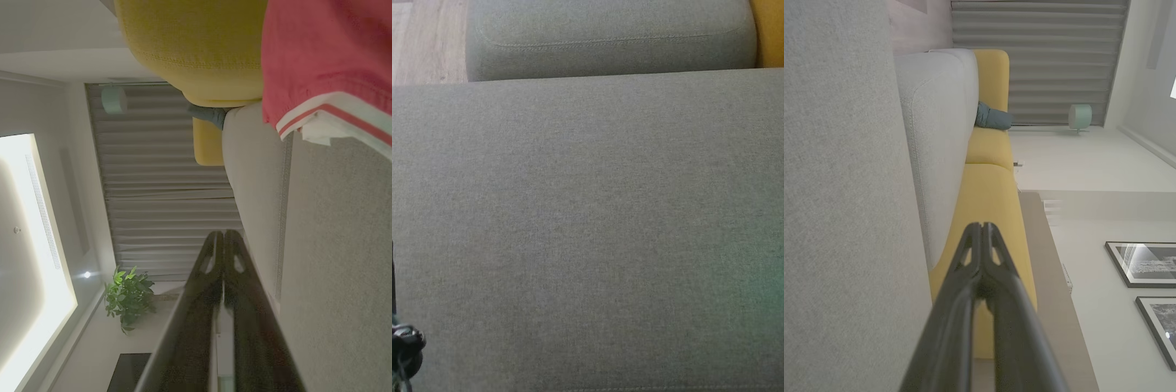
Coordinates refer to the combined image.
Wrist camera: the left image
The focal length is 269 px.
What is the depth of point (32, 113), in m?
2.750
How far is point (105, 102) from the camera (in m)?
2.927
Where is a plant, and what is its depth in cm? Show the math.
Position in the image: (128, 296)
Edge pixels: (106, 312), (148, 278)
Size in pixels = √((148 - 106)² + (312 - 278)²) = 54 px
True size ≈ 74.4 cm
Depth = focal length × true size / size in pixels = 269 × 74.4 / 54 = 370.6 cm
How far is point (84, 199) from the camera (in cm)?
384.4
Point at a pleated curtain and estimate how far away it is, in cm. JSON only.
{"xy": [166, 207], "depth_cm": 396.5}
